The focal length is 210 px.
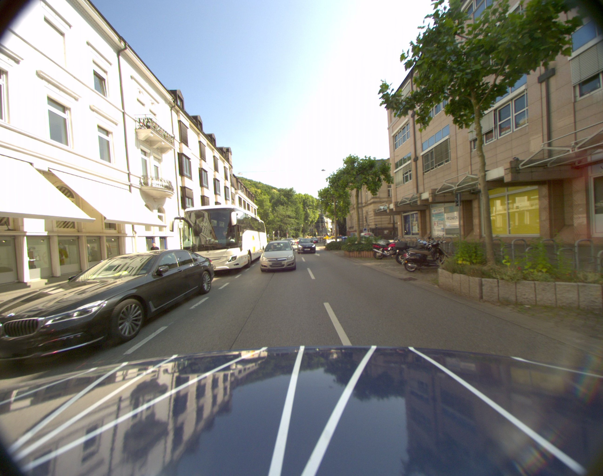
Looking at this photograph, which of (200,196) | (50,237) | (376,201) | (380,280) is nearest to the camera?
(380,280)

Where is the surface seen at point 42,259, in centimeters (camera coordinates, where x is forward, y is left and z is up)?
(936, 1149, -82)

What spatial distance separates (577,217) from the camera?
9.61 m

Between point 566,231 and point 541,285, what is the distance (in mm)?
10610

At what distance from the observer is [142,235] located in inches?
579

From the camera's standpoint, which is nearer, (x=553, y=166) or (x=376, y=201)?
(x=553, y=166)

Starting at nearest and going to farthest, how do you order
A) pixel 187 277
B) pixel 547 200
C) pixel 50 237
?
pixel 187 277 → pixel 50 237 → pixel 547 200

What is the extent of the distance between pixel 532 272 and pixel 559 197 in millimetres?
10012

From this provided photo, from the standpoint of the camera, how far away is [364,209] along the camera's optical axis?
139 feet

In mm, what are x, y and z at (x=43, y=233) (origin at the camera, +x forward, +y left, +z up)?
(9037, 11043, 307)

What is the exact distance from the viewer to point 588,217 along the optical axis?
9.37 metres

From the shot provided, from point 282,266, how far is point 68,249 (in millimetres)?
10823

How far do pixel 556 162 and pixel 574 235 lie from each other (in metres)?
3.69

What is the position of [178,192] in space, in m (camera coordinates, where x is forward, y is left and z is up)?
(17.36, 10.19, 3.96)

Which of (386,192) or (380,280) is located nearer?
(380,280)

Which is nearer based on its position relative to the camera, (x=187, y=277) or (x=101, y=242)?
(x=187, y=277)

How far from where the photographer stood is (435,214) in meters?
19.7

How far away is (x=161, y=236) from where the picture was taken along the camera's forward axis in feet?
54.8

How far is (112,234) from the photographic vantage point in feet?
41.3

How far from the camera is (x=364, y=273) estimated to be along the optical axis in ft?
30.7

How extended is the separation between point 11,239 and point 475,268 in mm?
15927

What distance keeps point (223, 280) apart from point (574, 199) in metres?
16.5

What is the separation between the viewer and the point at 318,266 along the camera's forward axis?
1219 cm
